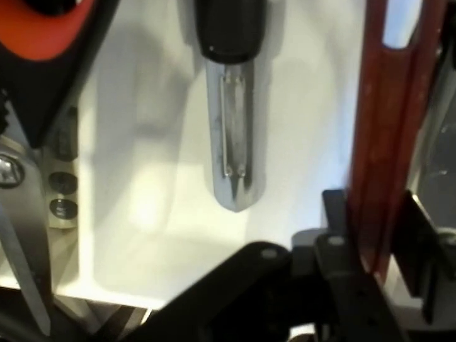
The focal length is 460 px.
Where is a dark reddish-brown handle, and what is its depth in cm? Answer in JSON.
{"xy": [396, 68], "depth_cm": 11.8}
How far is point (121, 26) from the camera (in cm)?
16.5
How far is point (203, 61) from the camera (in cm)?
18.8
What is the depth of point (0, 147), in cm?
14.4
